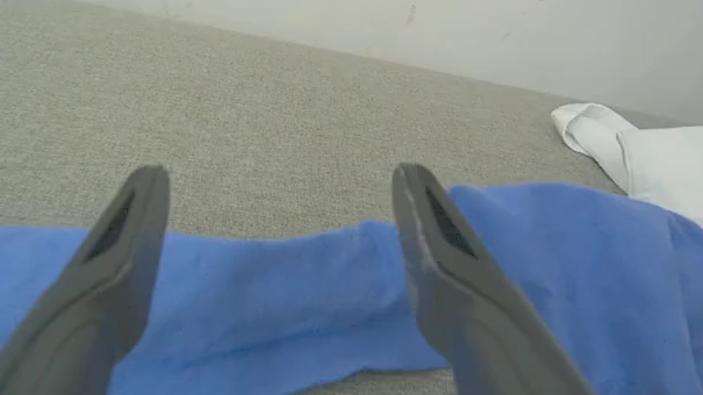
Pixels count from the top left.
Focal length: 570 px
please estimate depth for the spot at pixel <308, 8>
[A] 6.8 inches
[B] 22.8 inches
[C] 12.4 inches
[B] 22.8 inches
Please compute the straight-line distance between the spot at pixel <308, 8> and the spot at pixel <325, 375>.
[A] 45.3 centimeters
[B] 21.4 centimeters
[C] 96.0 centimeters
[A] 45.3 centimeters
